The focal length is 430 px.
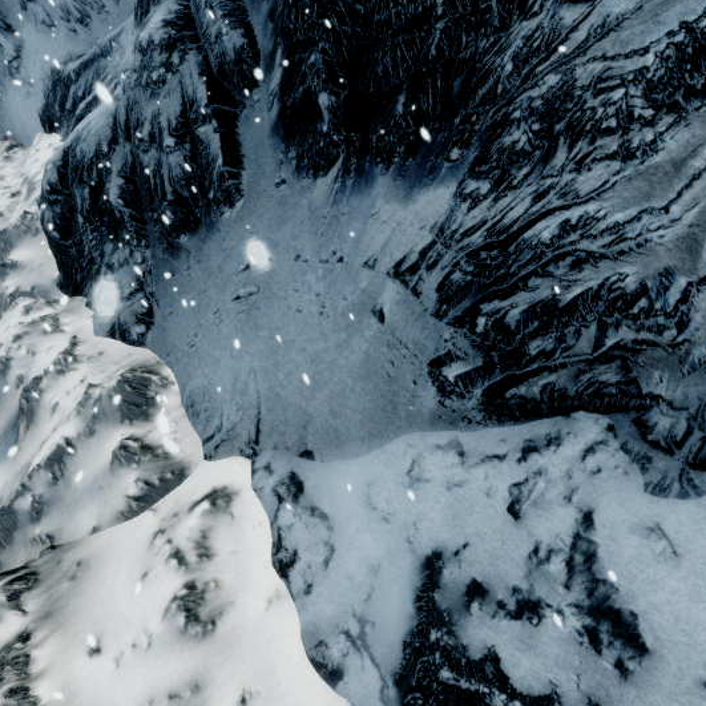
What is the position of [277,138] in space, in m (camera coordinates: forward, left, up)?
(6.04, 1.07, 3.08)

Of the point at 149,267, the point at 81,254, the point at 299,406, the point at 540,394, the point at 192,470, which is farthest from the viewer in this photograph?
the point at 81,254

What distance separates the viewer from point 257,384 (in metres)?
5.02

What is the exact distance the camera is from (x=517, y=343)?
3.47m

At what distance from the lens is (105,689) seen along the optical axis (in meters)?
3.65

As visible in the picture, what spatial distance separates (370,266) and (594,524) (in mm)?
3140

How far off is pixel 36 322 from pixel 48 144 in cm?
1114

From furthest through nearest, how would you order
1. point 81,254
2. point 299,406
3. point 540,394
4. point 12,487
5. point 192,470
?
point 81,254 → point 12,487 → point 192,470 → point 299,406 → point 540,394

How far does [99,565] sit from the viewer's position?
4.51m

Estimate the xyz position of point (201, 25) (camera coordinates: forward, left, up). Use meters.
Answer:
(7.20, 2.57, 5.60)

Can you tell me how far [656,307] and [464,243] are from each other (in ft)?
5.41

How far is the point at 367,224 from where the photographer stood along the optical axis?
4839 mm

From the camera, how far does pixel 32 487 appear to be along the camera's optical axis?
199 inches

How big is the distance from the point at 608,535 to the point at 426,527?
53.7 inches

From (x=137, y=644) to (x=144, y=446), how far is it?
6.43ft

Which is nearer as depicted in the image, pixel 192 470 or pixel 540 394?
pixel 540 394

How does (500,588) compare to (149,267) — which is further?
(149,267)

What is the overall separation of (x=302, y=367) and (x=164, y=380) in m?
2.08

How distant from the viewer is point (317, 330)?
483 cm

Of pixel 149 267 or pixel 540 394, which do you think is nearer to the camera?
pixel 540 394

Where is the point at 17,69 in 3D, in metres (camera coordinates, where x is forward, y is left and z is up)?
(16.16, 12.36, 10.54)

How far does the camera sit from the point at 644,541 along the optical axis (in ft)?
9.25

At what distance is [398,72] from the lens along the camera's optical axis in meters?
4.58
